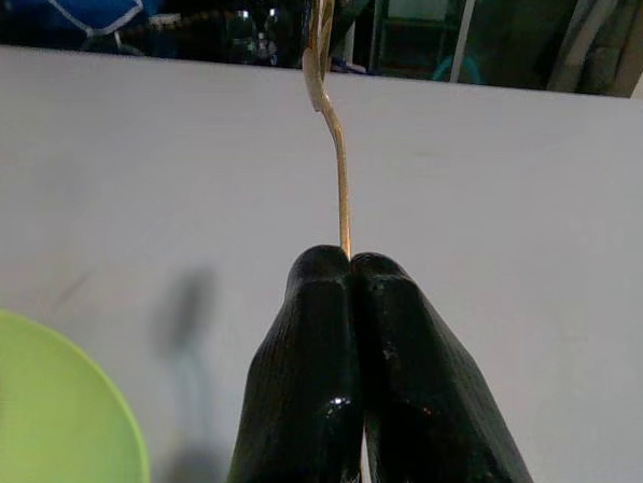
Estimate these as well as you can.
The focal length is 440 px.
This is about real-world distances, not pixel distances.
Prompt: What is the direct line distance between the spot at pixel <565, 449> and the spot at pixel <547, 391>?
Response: 2.4 centimetres

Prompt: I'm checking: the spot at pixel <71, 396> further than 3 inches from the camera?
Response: Yes

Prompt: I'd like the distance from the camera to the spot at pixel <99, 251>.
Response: 24.3 centimetres

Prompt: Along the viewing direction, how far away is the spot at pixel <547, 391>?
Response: 18.3 centimetres

